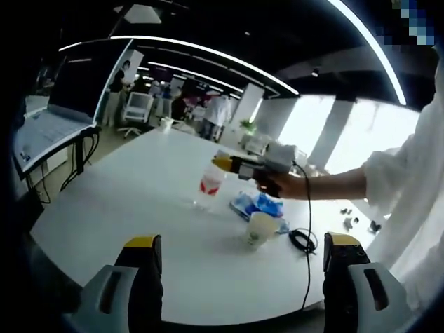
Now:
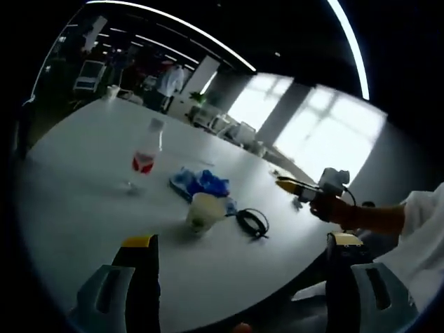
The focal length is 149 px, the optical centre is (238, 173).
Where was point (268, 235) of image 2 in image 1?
[316, 252]
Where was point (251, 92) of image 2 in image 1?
[298, 116]
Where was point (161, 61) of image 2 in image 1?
[206, 91]
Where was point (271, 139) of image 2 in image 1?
[322, 162]
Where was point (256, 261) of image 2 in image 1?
[303, 274]
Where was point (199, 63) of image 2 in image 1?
[243, 91]
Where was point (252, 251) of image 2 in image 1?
[301, 265]
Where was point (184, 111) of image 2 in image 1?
[236, 140]
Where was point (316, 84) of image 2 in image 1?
[356, 98]
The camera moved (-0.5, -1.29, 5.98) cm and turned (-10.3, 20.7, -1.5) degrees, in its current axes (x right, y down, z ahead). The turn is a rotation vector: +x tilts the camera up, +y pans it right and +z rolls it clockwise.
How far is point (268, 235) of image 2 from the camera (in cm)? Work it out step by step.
Match in image 1: (316, 252)
Lens distortion: too large to triangulate
Depth ≈ 46.4 cm
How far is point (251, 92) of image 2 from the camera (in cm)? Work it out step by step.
Match in image 1: (298, 116)
Lens distortion: too large to triangulate
Depth ≈ 396.5 cm
